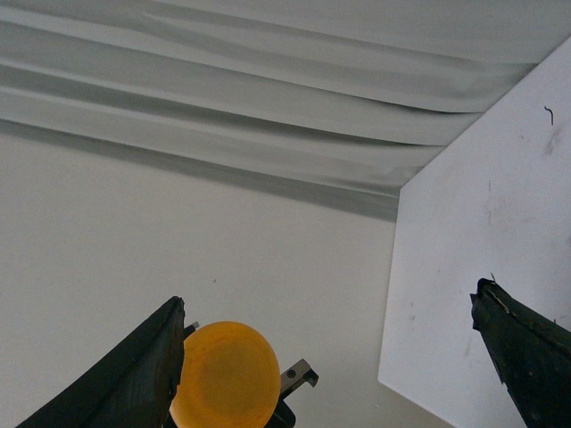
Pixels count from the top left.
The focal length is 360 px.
Compute the depth difference, pixel (x=417, y=192) minus pixel (x=98, y=414).
A) 736 mm
B) 342 mm
C) 159 mm
Answer:
A) 736 mm
Estimate how far from the lens pixel (x=550, y=264) is.
A) 2245 mm
B) 1246 mm
C) 384 mm
D) 691 mm
Answer:
C) 384 mm
What's the range from the camera to pixel (x=528, y=342)?
A) 110 mm
B) 56 mm
C) 40 mm
D) 79 mm
Answer:
D) 79 mm
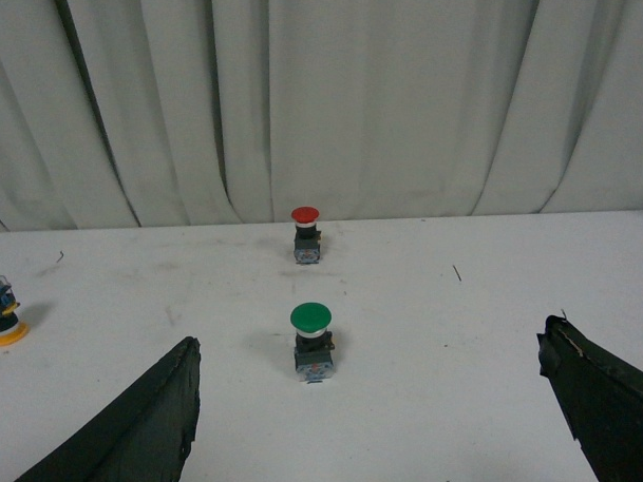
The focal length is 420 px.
Compute the depth difference, pixel (x=16, y=250) minus pixel (x=123, y=466).
A) 595 mm
B) 325 mm
Answer:
A) 595 mm
Estimate how far from the lens pixel (x=628, y=338) is.
A) 240 mm
B) 1663 mm
C) 457 mm
D) 872 mm
Answer:
C) 457 mm
What's the range from the camera to pixel (x=383, y=450)?
A) 352 mm
B) 212 mm
Answer:
A) 352 mm
